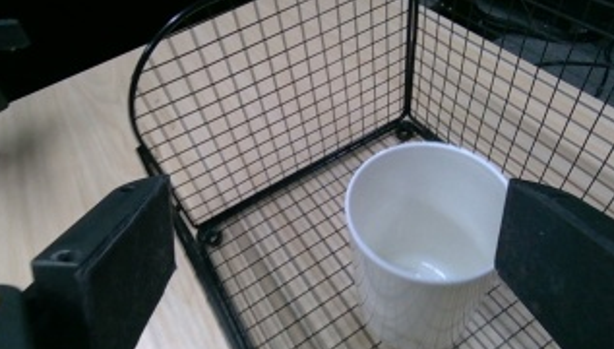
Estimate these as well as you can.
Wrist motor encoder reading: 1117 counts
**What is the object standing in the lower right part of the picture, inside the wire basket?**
It is a white cup.

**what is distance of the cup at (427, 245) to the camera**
The camera is 26.8 cm from the cup at (427, 245).

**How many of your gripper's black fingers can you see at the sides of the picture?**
Two black gripper fingers are visible.

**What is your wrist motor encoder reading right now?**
1117 counts

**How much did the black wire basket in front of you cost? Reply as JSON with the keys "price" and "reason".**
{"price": null, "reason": "The photo doesn't show what the basket cost."}

